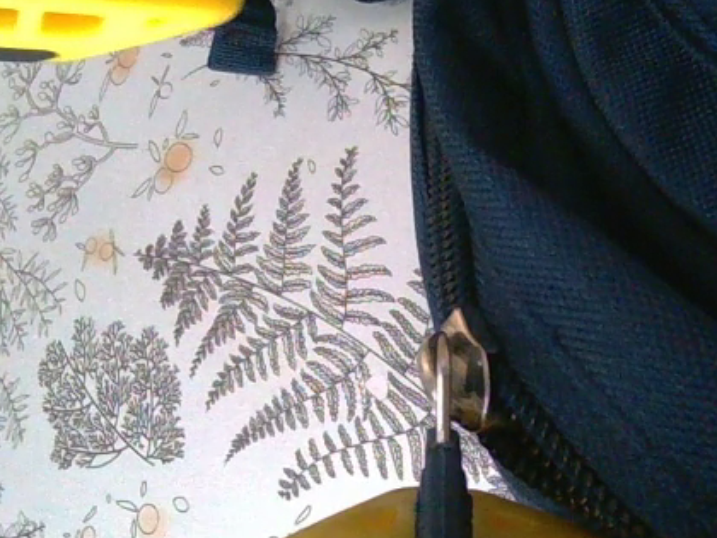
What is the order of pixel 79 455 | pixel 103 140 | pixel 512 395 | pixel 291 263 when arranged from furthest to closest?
1. pixel 103 140
2. pixel 79 455
3. pixel 291 263
4. pixel 512 395

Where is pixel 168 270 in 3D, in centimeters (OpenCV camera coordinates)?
(-6.4, 0.1, 23.6)

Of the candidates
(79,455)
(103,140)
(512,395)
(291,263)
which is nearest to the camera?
(512,395)

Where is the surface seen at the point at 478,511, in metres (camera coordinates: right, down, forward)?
(0.015, 0.030, 0.082)

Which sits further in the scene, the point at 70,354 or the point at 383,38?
the point at 70,354

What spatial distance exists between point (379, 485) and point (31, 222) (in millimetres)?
183

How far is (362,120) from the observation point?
0.690 ft

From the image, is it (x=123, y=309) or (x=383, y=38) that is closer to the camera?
(x=383, y=38)

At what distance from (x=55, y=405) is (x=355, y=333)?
0.123 meters

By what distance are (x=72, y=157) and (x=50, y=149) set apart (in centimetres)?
1.5

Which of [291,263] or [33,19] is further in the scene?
[291,263]

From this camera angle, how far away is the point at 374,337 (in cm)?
19.1

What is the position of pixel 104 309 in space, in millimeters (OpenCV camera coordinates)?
(-89, 15, 247)

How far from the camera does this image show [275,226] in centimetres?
21.8

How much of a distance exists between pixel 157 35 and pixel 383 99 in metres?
0.096

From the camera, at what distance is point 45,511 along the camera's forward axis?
239 millimetres

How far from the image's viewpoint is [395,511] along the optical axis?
8.4cm

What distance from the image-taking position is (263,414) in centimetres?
20.4

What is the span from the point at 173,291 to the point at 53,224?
7.2 cm

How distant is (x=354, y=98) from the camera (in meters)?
0.214

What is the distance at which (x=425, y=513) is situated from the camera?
7.5 centimetres

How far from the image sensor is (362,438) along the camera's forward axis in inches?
7.33

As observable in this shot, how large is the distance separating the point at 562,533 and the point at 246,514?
5.63 inches
